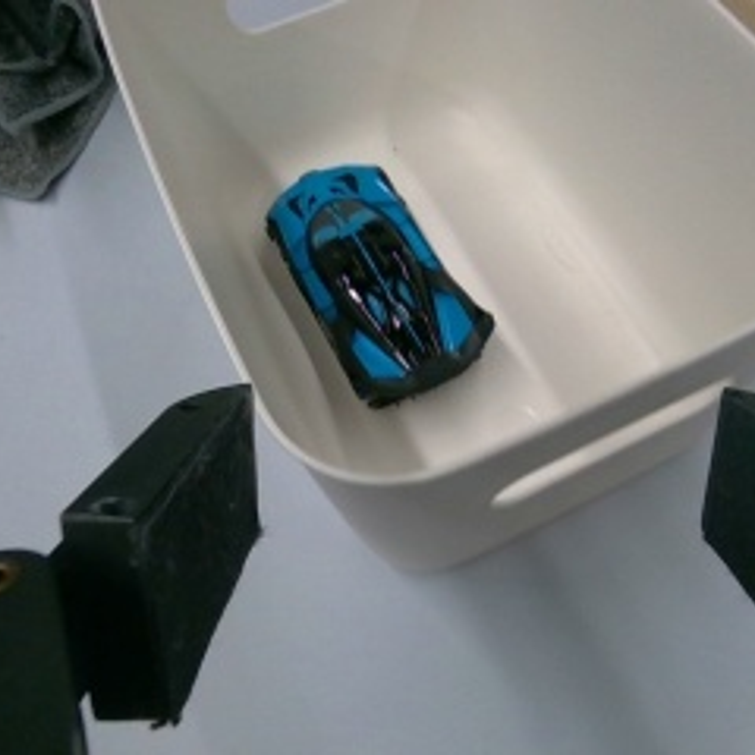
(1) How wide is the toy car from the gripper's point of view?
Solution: 6 cm
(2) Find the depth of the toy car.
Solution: 31 cm
